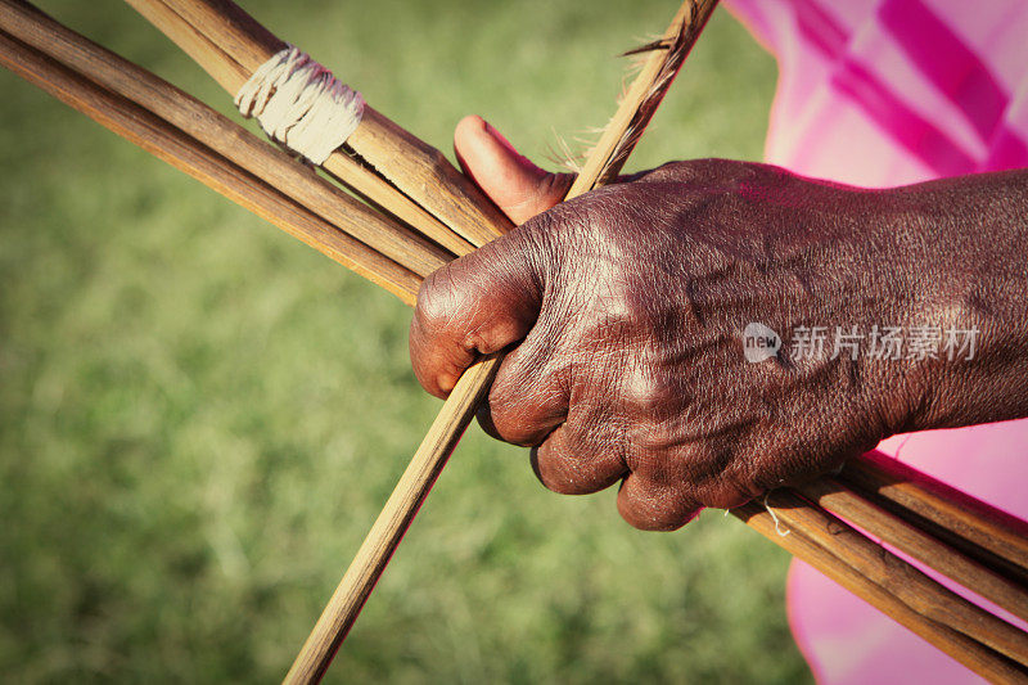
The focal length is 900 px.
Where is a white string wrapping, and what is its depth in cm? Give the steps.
Location: (301, 104)
Endpoints: (251, 76), (351, 133)
Span in pixels = √((351 - 251)² + (133 - 76)²) = 115 px
Real span ≈ 3.3 cm
Distance from the camera = focal length × real span / span in pixels = 900 × 3.3 / 115 = 25.8 cm
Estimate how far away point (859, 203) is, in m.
0.26
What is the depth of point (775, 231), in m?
0.25
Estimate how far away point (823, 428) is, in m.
0.25
